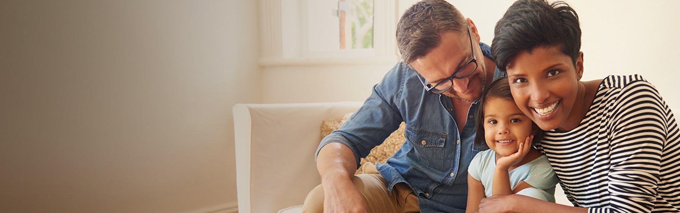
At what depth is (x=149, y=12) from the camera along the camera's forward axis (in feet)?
7.93

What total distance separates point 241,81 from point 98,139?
0.85 meters

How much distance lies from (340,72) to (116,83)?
117cm

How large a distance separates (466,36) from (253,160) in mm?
805

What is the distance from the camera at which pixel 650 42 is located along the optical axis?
1.58 m

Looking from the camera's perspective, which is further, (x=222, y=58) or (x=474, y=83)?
(x=222, y=58)

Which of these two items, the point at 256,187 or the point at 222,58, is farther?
the point at 222,58

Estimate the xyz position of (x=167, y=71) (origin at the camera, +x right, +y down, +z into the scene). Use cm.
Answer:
(-89, -18, 251)

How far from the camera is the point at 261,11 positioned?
2908 mm

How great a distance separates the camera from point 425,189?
140 centimetres

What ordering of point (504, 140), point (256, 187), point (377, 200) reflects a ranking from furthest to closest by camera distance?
1. point (256, 187)
2. point (377, 200)
3. point (504, 140)

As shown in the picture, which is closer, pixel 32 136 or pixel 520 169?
pixel 520 169

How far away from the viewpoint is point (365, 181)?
4.61ft

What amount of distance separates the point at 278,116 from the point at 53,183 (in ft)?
4.07

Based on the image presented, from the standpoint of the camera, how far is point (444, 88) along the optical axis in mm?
1267

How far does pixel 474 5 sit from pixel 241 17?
136cm

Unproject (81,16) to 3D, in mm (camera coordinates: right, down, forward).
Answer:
(-1176, -409, 2195)

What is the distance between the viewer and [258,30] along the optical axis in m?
2.94

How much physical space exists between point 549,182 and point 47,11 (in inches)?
82.5

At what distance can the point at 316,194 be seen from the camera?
1285mm

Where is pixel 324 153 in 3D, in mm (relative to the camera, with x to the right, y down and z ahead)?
(-44, 133, 1367)

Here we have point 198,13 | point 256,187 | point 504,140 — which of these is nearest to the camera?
point 504,140

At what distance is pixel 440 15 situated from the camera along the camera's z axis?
123cm
